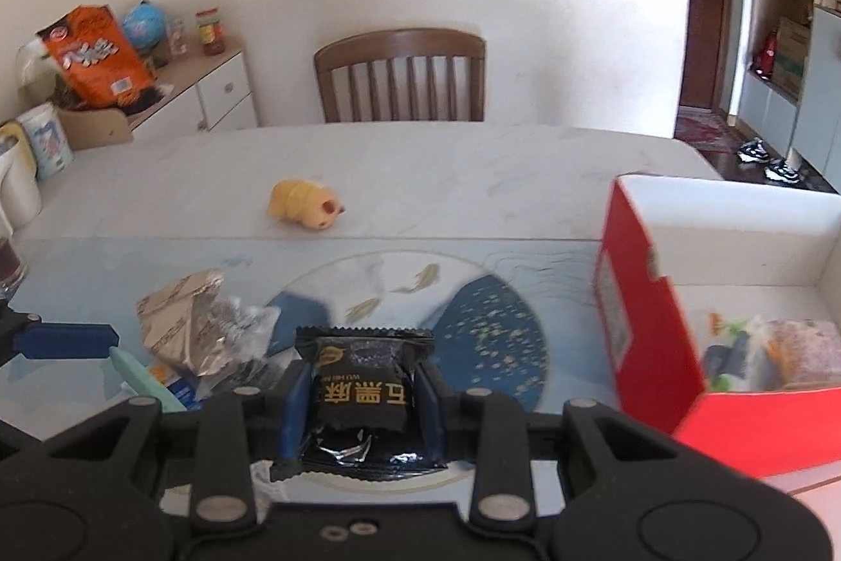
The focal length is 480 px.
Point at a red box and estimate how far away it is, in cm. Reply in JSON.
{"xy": [688, 247], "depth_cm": 34.7}
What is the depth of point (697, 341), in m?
0.29
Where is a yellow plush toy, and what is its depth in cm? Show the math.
Location: (298, 200)
Edges: (271, 193), (340, 214)
Apparent size = √((340 - 271)² + (214 - 193)²) = 72 px
True size ≈ 7.7 cm
Depth = focal length · true size / apparent size = 480 · 7.7 / 72 = 51.3 cm
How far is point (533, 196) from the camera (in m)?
0.52
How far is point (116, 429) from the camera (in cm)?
7.9
